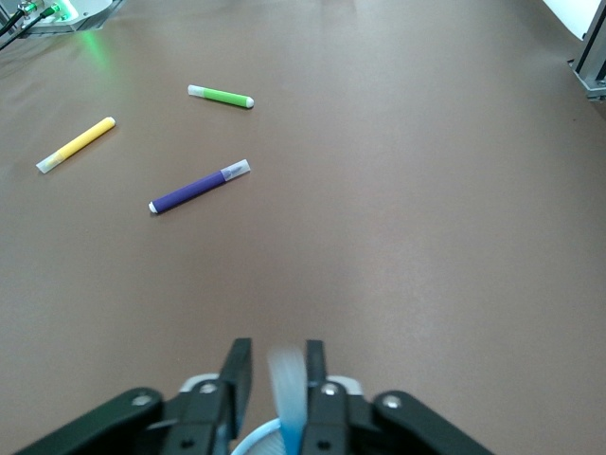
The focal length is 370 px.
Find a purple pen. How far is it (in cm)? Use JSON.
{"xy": [209, 182], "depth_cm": 45.5}
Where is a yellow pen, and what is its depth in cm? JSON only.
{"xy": [108, 122], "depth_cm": 58.2}
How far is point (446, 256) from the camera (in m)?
0.352
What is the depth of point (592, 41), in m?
0.458
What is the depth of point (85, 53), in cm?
79.5
